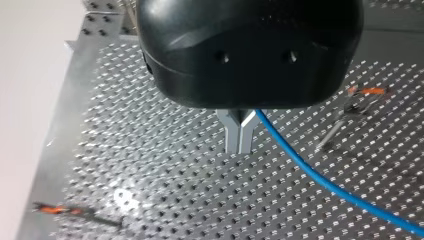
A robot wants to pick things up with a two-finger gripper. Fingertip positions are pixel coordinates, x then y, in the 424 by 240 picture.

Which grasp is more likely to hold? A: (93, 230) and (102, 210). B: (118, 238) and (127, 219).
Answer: A

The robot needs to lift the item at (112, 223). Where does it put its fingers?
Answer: [[72, 226], [81, 200]]

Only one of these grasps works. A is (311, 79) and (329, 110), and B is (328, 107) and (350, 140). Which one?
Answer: B

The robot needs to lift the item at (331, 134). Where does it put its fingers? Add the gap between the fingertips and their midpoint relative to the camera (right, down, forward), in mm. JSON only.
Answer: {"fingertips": [[331, 110], [345, 136]], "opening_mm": 36, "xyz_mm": [147, -4, 362]}

